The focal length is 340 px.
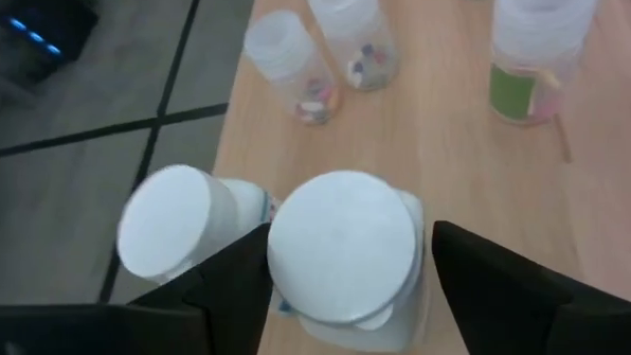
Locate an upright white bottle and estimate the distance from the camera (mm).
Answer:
(344, 249), 88 mm

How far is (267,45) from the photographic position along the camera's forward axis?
0.17m

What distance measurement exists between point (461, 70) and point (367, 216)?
134 mm

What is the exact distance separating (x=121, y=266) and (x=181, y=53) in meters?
1.32

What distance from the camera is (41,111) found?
8.448 feet

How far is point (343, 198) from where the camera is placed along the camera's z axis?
0.09 metres

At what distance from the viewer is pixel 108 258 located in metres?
1.65

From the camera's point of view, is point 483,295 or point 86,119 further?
point 86,119

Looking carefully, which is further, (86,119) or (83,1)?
(83,1)

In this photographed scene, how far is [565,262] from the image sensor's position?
0.824 ft

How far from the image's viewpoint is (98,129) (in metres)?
2.17

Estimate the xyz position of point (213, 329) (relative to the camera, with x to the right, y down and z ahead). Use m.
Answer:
(-0.018, 0.027, 0.062)

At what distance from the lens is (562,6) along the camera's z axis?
0.390 feet

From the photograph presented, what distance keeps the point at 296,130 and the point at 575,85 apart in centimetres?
26.5

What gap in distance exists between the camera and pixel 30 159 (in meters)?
2.34

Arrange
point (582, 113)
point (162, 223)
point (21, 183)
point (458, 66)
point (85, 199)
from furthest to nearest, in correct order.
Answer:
point (21, 183), point (85, 199), point (582, 113), point (458, 66), point (162, 223)

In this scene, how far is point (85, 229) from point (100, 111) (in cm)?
85.3

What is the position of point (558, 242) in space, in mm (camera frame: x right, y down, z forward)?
(187, 50, 258)
